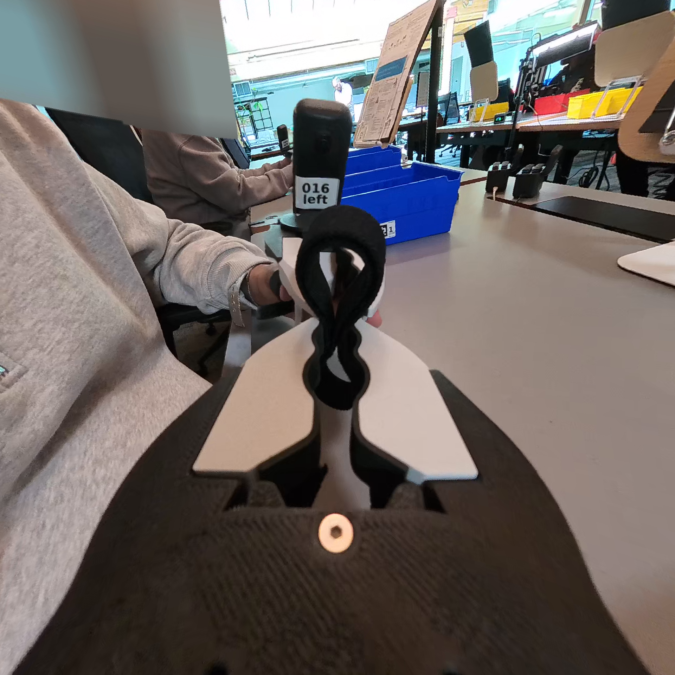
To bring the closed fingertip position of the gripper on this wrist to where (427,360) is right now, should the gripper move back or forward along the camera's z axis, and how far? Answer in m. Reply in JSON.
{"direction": "forward", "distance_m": 0.143}

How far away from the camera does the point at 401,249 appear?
0.528m

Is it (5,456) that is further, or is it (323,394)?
(5,456)

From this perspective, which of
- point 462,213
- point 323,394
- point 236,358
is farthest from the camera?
point 462,213

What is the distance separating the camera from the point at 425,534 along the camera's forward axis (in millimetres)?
51

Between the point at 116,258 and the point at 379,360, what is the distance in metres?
0.330

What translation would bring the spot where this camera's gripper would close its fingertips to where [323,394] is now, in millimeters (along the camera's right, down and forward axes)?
(-7, 36, -4)

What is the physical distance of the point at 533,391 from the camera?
24.1cm

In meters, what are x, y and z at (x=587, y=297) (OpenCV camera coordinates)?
(0.291, -0.047, 0.330)

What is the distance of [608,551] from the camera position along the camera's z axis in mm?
154

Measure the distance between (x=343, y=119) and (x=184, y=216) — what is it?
1.045 m

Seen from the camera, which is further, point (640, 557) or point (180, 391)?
point (180, 391)

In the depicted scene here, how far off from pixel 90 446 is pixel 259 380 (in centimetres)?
20.6

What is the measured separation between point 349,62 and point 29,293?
267.77 inches

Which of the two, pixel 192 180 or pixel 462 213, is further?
pixel 192 180

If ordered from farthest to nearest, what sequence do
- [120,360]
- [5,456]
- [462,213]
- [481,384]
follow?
1. [462,213]
2. [120,360]
3. [481,384]
4. [5,456]

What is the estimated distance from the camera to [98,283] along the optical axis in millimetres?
265

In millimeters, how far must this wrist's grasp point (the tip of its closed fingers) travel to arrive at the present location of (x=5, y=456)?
205

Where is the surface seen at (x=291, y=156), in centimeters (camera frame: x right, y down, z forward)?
(-18.1, -71.3, 111.5)

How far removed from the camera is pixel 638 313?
0.972 feet

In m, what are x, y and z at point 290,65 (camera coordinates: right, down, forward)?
(-0.810, -4.735, 4.925)

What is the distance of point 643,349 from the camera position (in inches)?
10.13

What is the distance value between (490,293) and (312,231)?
342 mm

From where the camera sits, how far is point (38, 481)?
181 millimetres

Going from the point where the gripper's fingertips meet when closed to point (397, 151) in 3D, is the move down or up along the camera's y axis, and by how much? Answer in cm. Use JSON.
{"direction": "up", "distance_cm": 58.1}

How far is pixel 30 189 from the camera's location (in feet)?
0.778

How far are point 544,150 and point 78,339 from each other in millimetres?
2523
